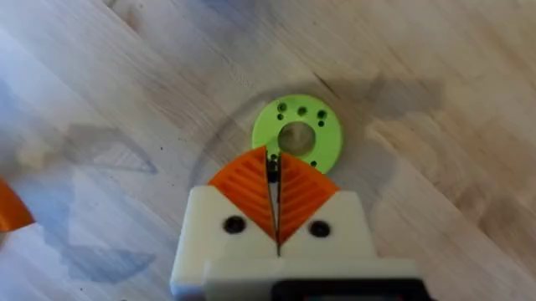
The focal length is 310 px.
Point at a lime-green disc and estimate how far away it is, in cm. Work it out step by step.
Position in the image: (295, 109)
Endpoints: (258, 117), (341, 141)
Size in the image = sqrt((341 - 258)^2 + (141 - 117)^2) = 86 px
Real size ≈ 8.5 cm
Depth = focal length * real size / size in the image = 310 * 8.5 / 86 = 30.6 cm
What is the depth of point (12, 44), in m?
0.318
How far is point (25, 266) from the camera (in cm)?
35.9
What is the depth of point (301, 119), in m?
0.297
